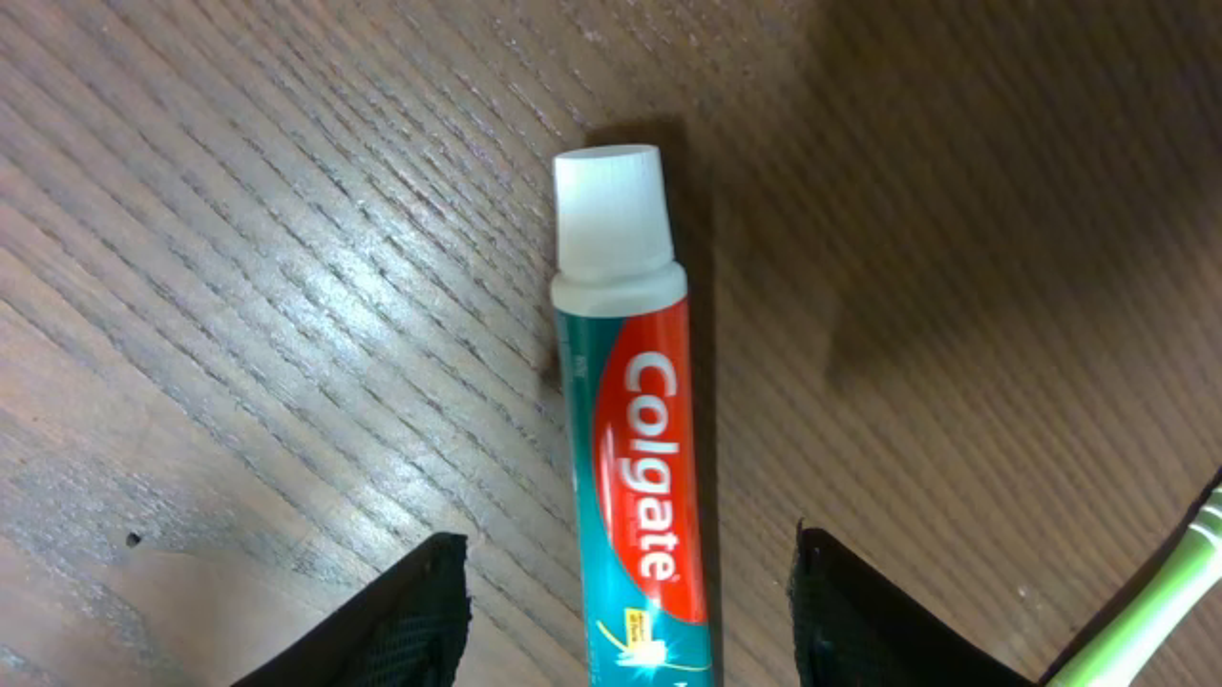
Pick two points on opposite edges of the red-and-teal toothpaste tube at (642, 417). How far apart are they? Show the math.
Actual span ≈ 2.0 cm
Endpoints: (570, 422), (690, 414)
Span in pixels = √((690 - 570)² + (422 - 414)²) = 120 px
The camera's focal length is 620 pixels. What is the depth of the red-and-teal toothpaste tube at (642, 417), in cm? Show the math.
Depth = focal length · actual span / span in pixels = 620 · 2.0 / 120 = 10.3 cm
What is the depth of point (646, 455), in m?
0.10
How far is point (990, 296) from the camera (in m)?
0.12
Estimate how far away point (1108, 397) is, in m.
0.12
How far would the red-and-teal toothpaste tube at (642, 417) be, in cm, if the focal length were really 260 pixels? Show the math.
Depth = focal length · actual span / span in pixels = 260 · 2.0 / 120 = 4.3 cm
